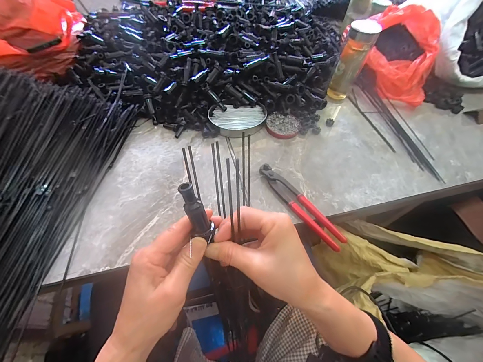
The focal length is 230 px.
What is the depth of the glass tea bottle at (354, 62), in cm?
55.7
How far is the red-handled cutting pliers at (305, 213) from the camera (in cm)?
42.0
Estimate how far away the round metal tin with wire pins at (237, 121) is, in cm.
53.5
